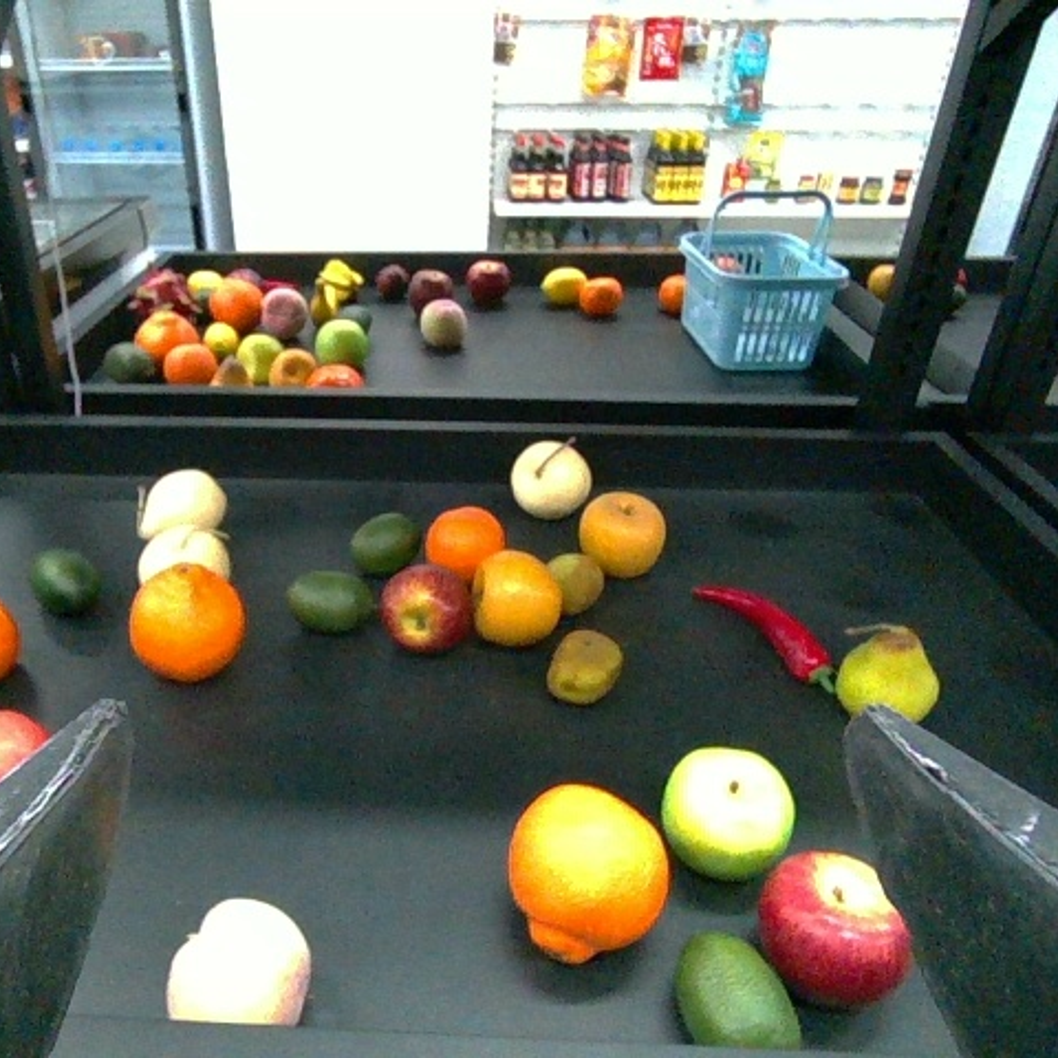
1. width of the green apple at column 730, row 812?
roughly 8 centimeters
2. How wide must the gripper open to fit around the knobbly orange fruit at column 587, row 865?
roughly 10 centimeters
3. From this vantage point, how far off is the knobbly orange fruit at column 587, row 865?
roughly 50 centimeters
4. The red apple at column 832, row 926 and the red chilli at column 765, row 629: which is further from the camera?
the red chilli
